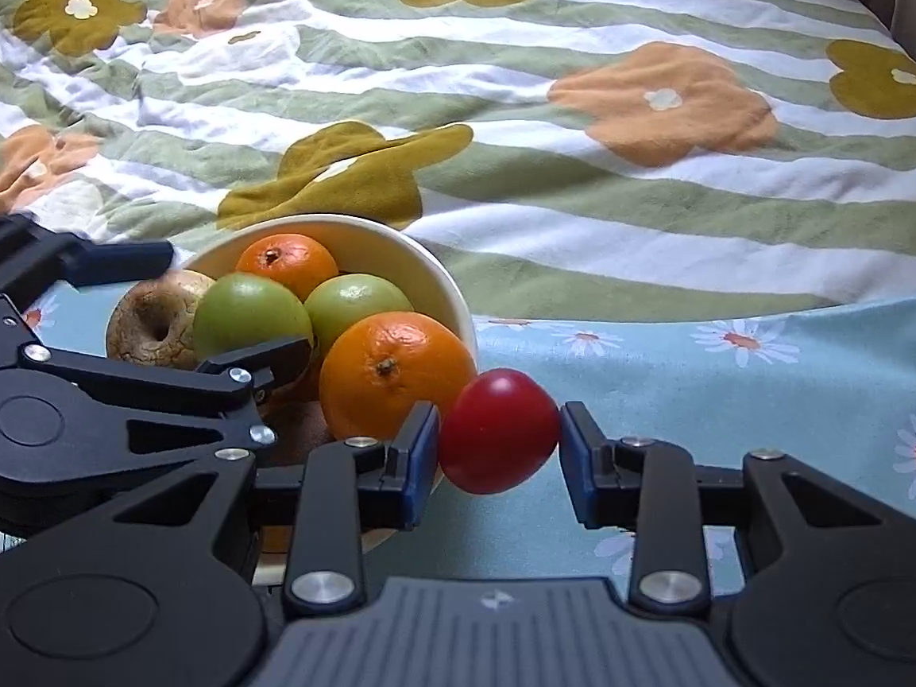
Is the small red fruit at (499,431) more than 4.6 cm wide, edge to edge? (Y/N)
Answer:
N
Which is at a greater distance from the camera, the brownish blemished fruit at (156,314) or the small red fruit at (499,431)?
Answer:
brownish blemished fruit
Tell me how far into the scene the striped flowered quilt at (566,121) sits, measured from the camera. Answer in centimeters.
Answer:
68.7
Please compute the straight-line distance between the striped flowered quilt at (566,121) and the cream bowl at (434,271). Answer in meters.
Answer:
0.452
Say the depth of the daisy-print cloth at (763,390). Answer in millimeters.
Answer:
272
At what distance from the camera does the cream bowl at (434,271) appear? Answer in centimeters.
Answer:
29.0
